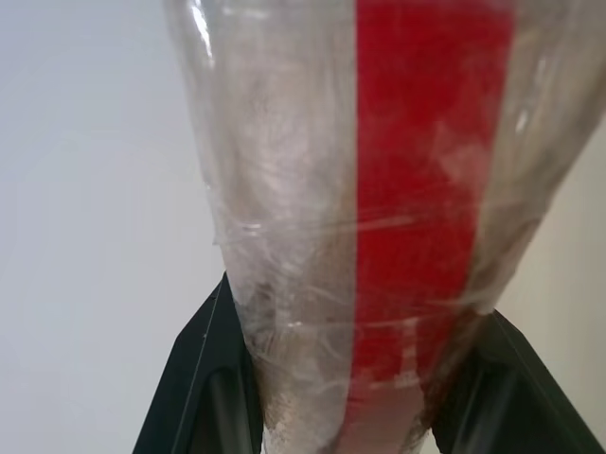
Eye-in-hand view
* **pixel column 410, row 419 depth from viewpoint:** 6.6 cm.
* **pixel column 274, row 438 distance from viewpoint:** 7.3 cm.
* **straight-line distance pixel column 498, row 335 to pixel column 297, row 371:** 3.6 cm.
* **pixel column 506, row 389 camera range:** 6.5 cm.
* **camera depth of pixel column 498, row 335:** 6.5 cm.
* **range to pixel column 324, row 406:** 6.4 cm.
